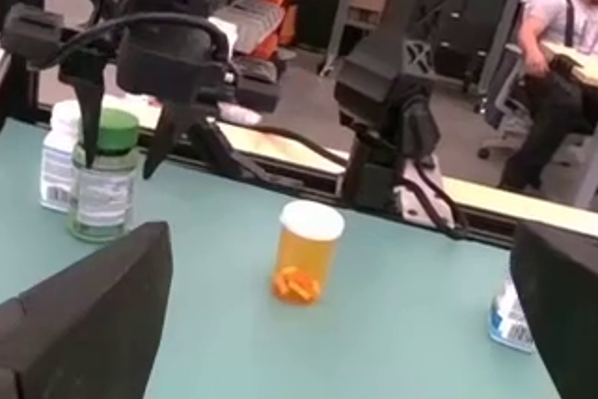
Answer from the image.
Input: Splitting the image down the middle, would the right piece hold more or less of the bottle seen at [103, 185] than the left piece?
Output: less
Input: If each half of the frame held a separate inventory, which half's inventory, right or left, would contain the bottle seen at [103, 185]?
Output: left
